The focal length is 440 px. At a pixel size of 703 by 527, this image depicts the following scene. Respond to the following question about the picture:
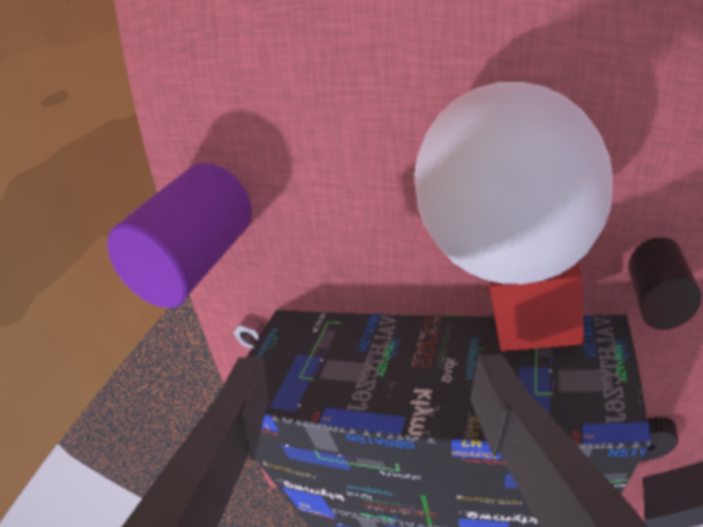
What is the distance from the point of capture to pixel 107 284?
0.592 m

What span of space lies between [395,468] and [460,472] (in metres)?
0.031

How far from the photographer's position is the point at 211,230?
0.188 m

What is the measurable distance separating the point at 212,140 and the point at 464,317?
155mm

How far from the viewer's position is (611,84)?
13.2 centimetres

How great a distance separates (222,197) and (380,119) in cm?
8.3

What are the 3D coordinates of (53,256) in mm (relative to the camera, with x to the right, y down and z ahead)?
(-395, -5, 484)

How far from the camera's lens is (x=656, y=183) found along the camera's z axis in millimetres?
147

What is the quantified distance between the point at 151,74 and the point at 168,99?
16 millimetres

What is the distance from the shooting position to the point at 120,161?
578mm

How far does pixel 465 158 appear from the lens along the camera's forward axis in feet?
0.366

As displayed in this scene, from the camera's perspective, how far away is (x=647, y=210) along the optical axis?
0.155 meters

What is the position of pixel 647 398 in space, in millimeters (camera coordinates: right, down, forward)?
(181, 84, 216)

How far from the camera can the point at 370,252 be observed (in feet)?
0.702
